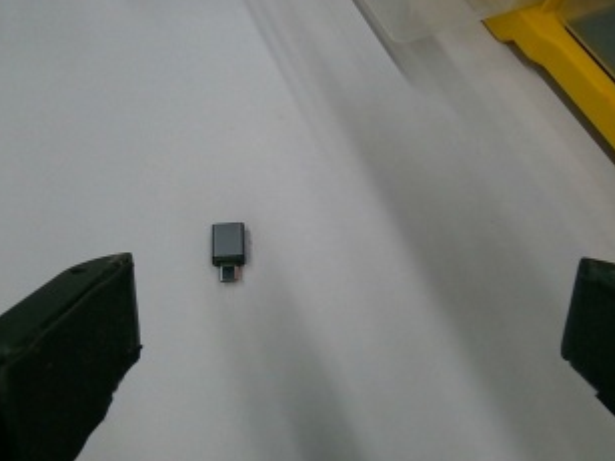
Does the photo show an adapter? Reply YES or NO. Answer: YES
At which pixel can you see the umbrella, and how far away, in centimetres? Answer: I can't tell, because I don't see any umbrella.
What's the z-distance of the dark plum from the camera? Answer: I can't find the dark plum in this picture.
